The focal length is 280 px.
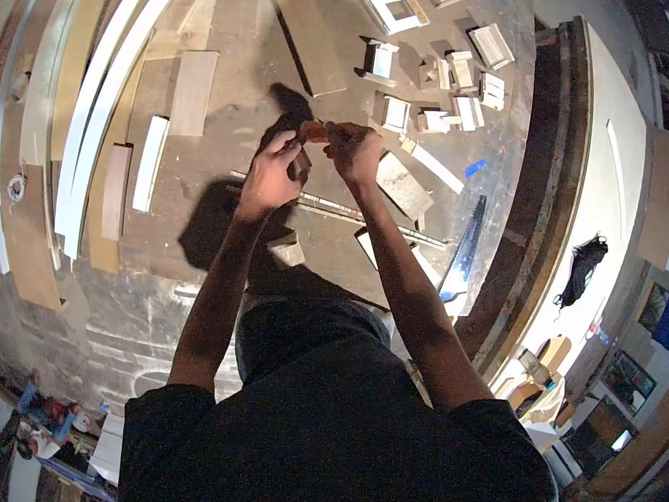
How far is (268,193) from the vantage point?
1.350 feet

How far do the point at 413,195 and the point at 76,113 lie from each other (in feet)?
2.422

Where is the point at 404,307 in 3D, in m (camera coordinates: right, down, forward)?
(0.102, 0.082, 0.389)

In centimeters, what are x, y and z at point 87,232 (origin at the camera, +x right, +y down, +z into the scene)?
(-55.0, -3.8, 44.0)

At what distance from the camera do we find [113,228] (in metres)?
0.451

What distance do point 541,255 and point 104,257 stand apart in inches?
57.99

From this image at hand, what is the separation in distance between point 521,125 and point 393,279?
60.5 cm

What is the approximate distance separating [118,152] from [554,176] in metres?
1.461

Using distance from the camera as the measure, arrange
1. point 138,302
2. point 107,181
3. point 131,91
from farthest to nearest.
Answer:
point 138,302 → point 107,181 → point 131,91

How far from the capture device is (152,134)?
417mm

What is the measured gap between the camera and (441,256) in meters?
0.658

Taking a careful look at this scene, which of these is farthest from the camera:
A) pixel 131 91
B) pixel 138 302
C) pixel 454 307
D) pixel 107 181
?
pixel 138 302

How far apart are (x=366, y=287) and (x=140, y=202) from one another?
20.98 inches

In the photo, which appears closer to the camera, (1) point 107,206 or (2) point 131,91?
(2) point 131,91

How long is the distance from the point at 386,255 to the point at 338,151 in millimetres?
172

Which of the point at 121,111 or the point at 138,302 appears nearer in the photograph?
the point at 121,111

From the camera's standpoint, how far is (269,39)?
0.420 metres

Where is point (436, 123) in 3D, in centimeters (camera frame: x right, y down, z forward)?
(21.9, -26.3, 51.3)

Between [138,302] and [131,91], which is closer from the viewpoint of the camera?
[131,91]

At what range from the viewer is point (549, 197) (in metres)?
0.916

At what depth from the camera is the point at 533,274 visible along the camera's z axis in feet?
3.146

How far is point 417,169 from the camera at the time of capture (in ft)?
1.872

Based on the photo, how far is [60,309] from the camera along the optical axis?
940mm
